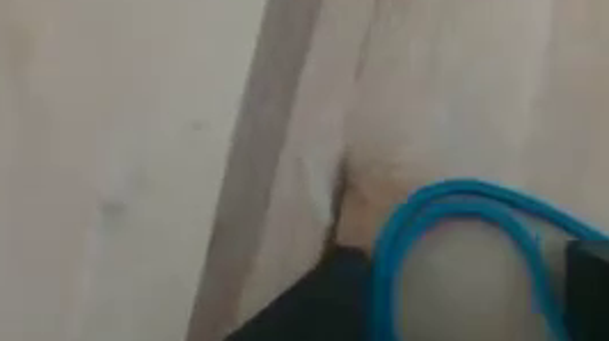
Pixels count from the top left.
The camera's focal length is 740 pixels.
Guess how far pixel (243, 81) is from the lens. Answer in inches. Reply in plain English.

Relative to the camera, pixel (243, 81) sits at a depth of 3.5 inches.

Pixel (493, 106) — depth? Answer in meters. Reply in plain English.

In this image, the depth of pixel (493, 106) is roughly 0.087 meters.

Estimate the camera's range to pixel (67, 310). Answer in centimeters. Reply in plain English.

From the lens, pixel (67, 310) is about 8.3 centimeters away.

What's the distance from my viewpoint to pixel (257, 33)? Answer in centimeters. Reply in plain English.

The depth of pixel (257, 33) is 8.9 centimeters.

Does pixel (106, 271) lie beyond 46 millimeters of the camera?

Yes.

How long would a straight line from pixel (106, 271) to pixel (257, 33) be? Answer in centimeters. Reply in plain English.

Pixel (257, 33) lies at a distance from pixel (106, 271) of about 3.2 centimeters.

